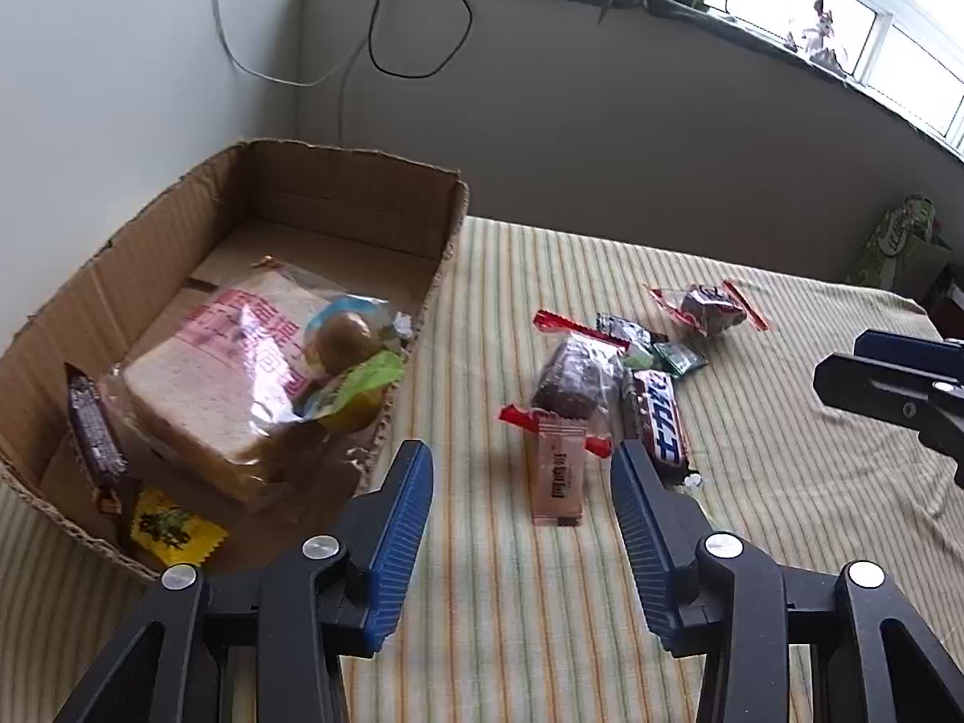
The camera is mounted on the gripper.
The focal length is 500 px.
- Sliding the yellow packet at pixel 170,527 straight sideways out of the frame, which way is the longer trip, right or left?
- Right
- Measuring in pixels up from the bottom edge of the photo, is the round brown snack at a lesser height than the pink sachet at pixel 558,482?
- No
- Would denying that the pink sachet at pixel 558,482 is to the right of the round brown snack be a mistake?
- Yes
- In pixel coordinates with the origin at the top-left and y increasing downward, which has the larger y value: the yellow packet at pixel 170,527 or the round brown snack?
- The yellow packet
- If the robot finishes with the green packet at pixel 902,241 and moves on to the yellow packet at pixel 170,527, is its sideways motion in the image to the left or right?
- Left
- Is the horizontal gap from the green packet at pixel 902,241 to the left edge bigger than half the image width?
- Yes
